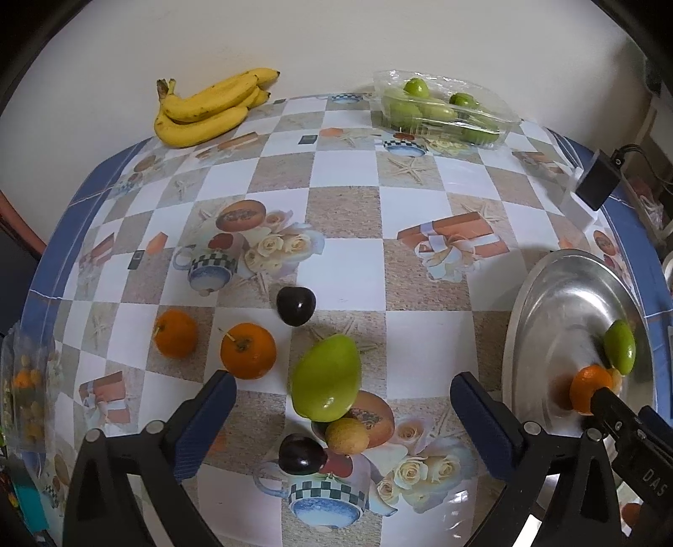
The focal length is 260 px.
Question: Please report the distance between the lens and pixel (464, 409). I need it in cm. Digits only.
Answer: 9.1

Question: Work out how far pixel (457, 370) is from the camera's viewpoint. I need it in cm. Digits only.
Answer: 15.9

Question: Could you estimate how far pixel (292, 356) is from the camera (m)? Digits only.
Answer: 0.170

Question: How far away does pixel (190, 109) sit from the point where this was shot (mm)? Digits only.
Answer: 256

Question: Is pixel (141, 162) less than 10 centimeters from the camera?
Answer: no

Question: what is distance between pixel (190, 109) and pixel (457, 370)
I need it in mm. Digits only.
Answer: 452

